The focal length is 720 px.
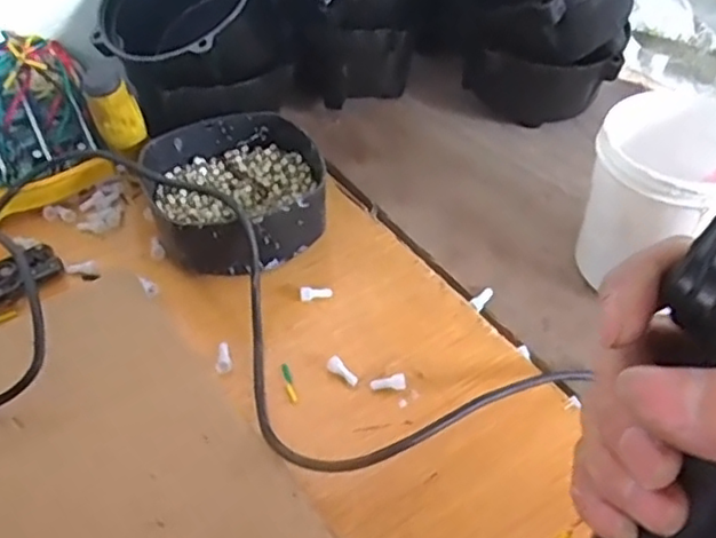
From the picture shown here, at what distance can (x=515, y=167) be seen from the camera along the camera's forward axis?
0.563 meters

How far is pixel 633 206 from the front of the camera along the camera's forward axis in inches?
16.18

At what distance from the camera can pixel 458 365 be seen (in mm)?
421

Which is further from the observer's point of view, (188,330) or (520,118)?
(520,118)

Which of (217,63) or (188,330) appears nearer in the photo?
(188,330)

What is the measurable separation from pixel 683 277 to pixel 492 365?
232mm

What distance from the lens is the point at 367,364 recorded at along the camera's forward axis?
42.6 centimetres

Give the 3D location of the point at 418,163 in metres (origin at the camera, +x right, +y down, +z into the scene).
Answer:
(0.048, -0.085, 0.576)

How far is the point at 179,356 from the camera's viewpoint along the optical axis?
1.414ft

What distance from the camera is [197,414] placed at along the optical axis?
0.398 meters

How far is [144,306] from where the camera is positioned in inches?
18.15

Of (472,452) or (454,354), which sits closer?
(472,452)

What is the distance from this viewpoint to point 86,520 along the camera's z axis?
35.5cm

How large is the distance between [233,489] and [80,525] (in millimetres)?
76

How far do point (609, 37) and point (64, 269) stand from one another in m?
0.427

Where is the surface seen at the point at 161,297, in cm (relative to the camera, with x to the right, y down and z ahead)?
(-12.8, 1.8, 46.7)

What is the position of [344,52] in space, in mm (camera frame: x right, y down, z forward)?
(-11, -175, 577)

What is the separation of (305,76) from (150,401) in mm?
309

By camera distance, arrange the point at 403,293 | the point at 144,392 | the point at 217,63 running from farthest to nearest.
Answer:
the point at 217,63 > the point at 403,293 > the point at 144,392

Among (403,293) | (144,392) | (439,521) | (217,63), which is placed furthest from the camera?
(217,63)

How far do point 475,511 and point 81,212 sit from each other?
1.173ft

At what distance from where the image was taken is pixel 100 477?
37.2 centimetres

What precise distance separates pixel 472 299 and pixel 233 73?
9.71 inches
